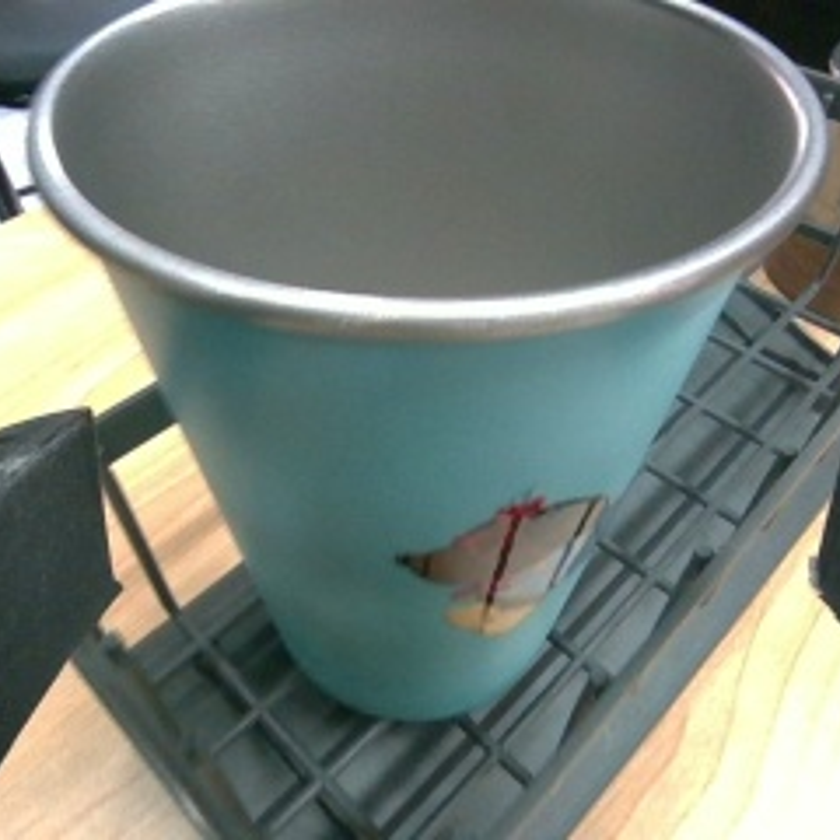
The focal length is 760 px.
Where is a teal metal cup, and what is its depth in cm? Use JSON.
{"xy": [425, 204], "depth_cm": 13.0}
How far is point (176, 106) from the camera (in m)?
0.11
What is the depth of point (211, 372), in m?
0.08
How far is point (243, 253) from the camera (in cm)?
12.1
